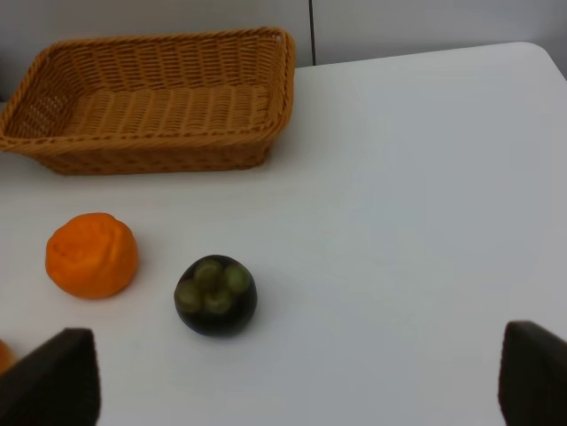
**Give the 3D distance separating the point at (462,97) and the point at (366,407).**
Approximately 368 millimeters.

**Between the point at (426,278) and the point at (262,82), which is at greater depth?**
The point at (262,82).

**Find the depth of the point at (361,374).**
Approximately 385 millimeters.

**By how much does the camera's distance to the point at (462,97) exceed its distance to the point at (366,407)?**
Approximately 223 millimeters.

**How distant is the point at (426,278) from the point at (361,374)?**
Approximately 100 millimeters.

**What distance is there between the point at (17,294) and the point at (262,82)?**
Approximately 351 millimeters.

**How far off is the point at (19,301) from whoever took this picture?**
Approximately 451 millimeters.

